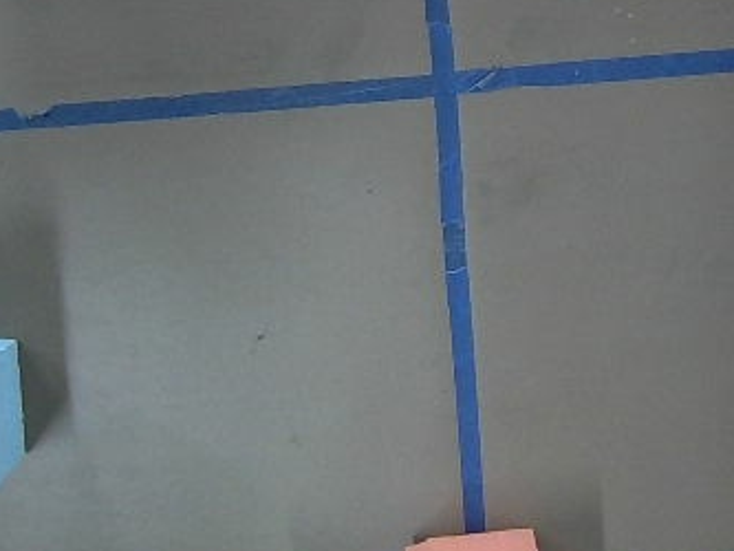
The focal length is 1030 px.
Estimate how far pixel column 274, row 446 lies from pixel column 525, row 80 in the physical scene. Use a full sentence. Measured point to point, pixel column 525, row 80 and pixel column 274, row 446 are 206mm apart.
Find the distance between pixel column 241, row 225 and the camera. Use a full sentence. The depth of pixel column 241, row 225 is 463mm.
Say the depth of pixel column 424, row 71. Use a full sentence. The depth of pixel column 424, row 71 is 438mm.
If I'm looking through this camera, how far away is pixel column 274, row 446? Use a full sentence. Pixel column 274, row 446 appears at a camera distance of 490mm.
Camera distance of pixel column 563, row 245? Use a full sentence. The distance between the camera and pixel column 563, row 245 comes out to 453mm.
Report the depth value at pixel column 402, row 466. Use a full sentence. The distance between the camera and pixel column 402, row 466 comes out to 487mm.
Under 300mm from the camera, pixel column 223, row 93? no
